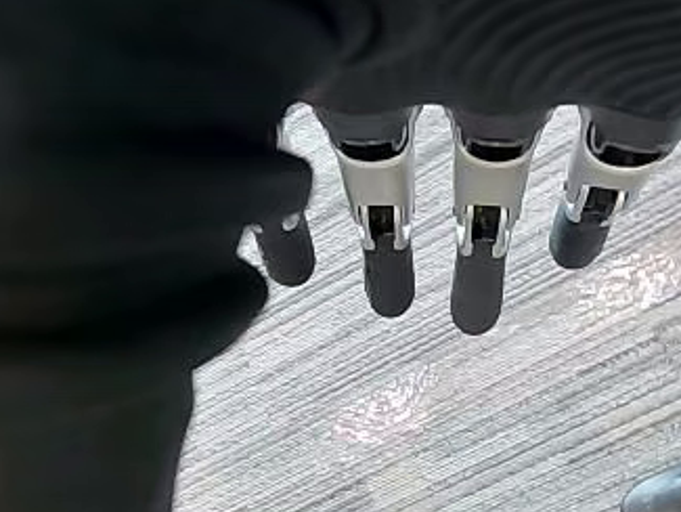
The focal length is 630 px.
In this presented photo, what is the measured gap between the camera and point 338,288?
64.7 centimetres

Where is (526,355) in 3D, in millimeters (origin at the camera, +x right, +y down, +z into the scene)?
(169, 90, 546)

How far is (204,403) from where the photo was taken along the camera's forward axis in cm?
68.2

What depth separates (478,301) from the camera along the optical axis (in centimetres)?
17.3

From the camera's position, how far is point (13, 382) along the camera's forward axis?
0.048m

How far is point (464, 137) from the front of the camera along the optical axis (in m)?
0.126

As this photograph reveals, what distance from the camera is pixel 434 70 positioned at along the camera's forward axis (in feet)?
0.246

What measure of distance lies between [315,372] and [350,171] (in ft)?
1.716

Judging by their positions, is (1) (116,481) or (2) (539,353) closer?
(1) (116,481)

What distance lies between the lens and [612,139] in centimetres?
11.4

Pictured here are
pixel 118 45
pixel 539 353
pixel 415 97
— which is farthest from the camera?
pixel 539 353

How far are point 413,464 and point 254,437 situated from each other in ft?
0.573

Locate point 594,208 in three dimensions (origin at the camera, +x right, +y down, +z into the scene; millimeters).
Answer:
(61, -12, 147)

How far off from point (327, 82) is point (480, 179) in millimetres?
74

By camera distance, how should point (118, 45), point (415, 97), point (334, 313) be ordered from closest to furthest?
point (118, 45) < point (415, 97) < point (334, 313)

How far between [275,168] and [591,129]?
0.081 m

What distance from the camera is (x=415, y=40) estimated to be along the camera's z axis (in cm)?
6.8

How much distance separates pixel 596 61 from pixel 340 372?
0.566 m

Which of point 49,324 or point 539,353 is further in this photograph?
point 539,353

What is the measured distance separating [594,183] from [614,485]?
1.447ft

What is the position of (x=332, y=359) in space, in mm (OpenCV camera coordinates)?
(-8, 105, 629)

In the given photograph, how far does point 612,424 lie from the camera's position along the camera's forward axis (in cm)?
49.8

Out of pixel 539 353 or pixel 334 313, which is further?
pixel 334 313
